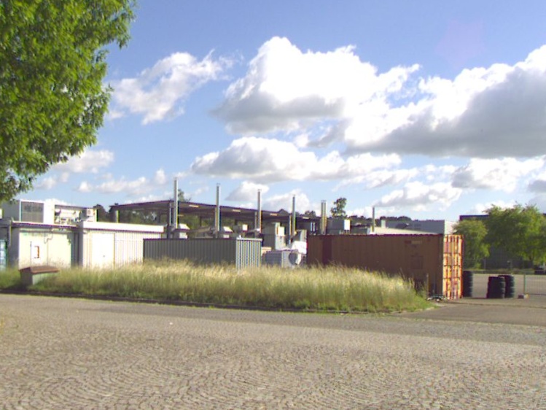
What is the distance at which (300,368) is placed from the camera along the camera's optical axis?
9.99m

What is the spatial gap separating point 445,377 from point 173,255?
1120 inches

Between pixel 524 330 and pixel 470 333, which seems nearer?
pixel 470 333

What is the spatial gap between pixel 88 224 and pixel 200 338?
45074 mm

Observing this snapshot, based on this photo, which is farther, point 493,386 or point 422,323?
point 422,323

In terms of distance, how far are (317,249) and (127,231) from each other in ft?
103

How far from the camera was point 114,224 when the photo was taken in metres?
58.9

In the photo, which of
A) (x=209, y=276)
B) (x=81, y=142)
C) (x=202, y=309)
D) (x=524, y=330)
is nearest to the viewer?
(x=81, y=142)

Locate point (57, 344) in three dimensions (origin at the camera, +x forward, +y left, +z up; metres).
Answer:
(11.82, 3.64, -2.27)

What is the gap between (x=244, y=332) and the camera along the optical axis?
574 inches

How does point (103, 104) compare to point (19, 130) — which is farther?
point (103, 104)

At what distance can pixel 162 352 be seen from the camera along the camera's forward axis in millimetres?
11116

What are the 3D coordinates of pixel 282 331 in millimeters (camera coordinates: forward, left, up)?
(14972, -178, -2509)

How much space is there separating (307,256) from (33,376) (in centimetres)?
2449

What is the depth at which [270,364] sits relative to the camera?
1011 cm

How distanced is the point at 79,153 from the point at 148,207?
59831 millimetres

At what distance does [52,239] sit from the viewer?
54110 mm

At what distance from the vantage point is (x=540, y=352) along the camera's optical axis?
1268cm

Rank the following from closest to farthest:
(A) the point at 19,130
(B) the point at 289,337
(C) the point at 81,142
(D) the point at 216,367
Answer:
(D) the point at 216,367 < (A) the point at 19,130 < (B) the point at 289,337 < (C) the point at 81,142

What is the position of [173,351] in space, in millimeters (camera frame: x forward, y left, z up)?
(11317, 1574, -2234)

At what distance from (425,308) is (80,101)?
14509mm

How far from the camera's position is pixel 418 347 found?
508 inches

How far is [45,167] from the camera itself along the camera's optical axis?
53.3 ft
